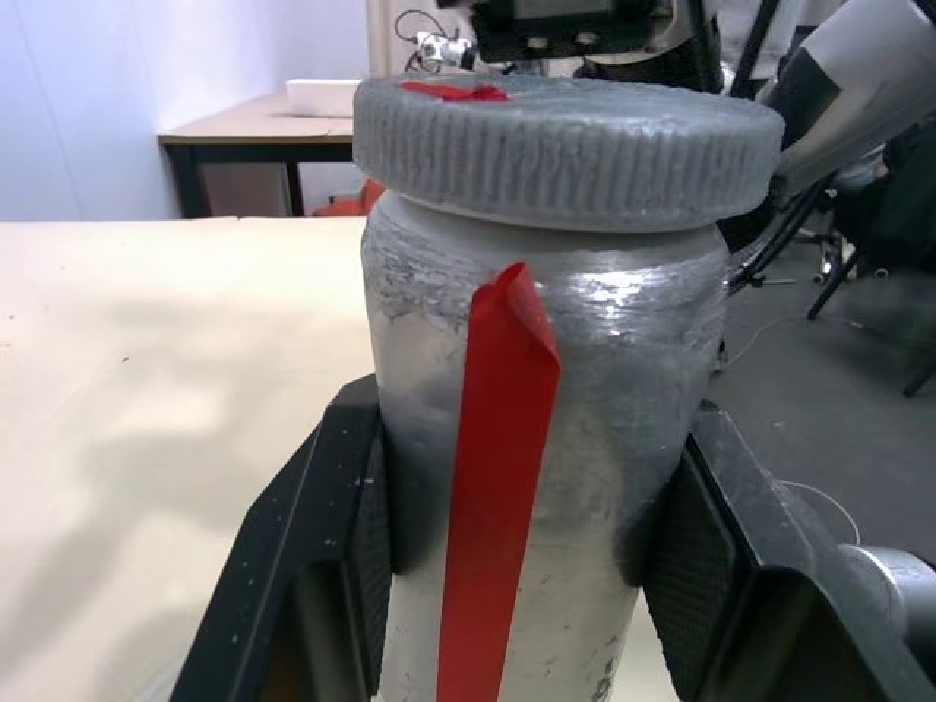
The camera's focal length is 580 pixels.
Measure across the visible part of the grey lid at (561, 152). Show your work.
Real size ≈ 4.7 cm
Edge pixels: (353, 141), (775, 165)
Size in the image = √((775 - 353)² + (165 - 141)²) = 423 px
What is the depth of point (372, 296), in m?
0.07
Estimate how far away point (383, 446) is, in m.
0.07
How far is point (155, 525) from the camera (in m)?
0.28
